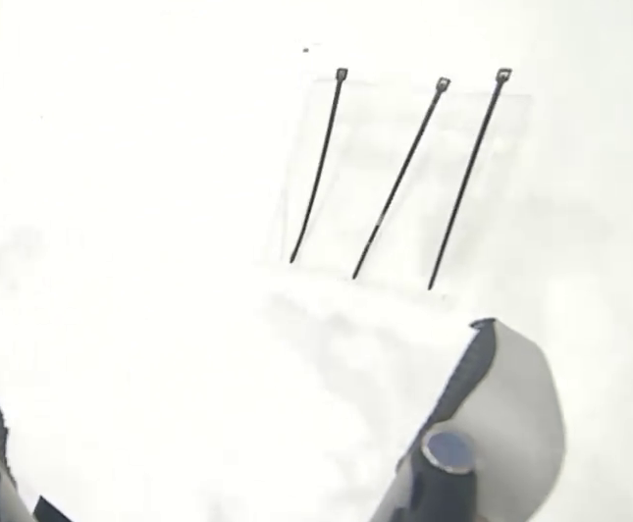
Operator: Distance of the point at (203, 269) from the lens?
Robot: approximately 0.276 m
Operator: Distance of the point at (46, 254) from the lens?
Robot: approximately 0.303 m
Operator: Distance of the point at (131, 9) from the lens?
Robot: approximately 0.301 m
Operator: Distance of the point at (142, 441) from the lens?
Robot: approximately 0.273 m
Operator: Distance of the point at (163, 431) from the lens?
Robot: approximately 0.271 m
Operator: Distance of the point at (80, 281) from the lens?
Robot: approximately 0.295 m
